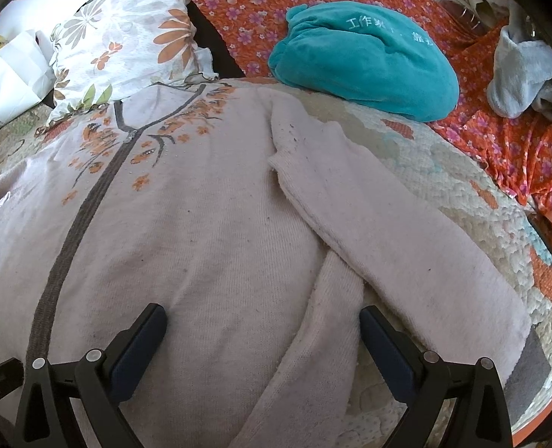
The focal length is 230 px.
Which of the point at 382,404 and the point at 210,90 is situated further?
the point at 210,90

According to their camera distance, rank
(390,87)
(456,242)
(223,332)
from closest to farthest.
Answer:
(223,332) → (456,242) → (390,87)

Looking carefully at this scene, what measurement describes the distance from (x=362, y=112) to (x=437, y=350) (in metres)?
0.346

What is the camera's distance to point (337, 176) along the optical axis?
0.538 ft

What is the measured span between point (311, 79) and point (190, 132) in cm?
24.2

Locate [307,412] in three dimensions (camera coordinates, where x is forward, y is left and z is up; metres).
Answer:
(0.070, -0.014, -0.076)

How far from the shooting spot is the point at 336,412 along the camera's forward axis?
7.1 centimetres

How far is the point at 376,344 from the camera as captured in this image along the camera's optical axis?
3.27 inches

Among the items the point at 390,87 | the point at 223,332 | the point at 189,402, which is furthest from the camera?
the point at 390,87

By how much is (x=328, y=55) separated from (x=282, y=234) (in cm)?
33.4

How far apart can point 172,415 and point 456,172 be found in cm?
38.1

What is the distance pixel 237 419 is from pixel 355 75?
0.420 metres

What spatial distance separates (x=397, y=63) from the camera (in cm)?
27.7

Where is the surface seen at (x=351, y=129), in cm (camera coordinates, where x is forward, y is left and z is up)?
(27.8, -10.1, 12.6)

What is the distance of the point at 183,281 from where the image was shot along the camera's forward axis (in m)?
0.109

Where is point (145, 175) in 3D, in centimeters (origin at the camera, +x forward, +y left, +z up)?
(16.8, 10.7, 4.2)

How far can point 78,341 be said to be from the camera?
0.245 ft

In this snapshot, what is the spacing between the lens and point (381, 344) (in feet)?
0.261

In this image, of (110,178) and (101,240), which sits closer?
(101,240)

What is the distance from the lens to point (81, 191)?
157mm

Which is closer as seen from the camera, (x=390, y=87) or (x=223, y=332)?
(x=223, y=332)

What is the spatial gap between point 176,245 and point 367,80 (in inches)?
14.40

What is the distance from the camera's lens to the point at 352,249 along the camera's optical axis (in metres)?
0.119
